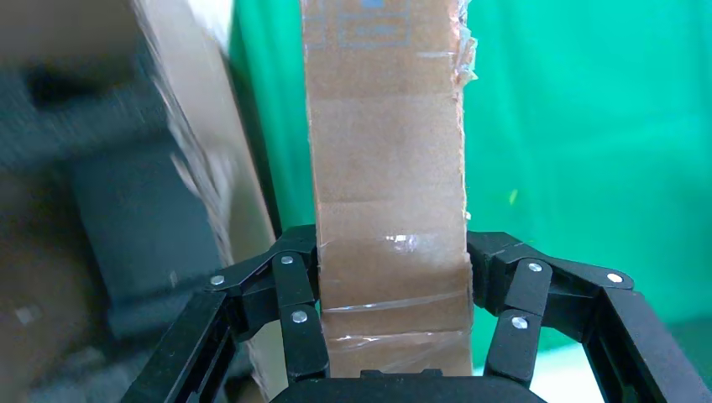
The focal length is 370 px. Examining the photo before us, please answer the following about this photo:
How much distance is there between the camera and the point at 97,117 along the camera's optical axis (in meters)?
0.35

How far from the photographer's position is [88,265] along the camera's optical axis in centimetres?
43.0

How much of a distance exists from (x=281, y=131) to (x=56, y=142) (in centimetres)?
21.4

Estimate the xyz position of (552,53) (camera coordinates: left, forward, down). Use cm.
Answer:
(-22.2, 41.3, -17.4)

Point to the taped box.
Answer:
(387,150)

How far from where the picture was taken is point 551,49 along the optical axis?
1.352ft

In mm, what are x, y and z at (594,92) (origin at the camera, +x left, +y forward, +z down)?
(-281, 427, -134)

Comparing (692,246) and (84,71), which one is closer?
(84,71)

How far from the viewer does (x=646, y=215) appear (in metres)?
0.46

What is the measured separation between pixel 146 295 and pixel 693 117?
2.323 feet

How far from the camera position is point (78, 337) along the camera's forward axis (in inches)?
16.26

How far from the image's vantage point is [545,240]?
449 millimetres

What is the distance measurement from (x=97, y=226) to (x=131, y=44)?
0.22 meters

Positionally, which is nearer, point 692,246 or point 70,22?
point 70,22

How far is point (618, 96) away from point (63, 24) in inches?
23.36

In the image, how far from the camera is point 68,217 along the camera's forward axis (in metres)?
0.42

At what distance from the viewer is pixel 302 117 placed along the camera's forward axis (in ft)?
1.28
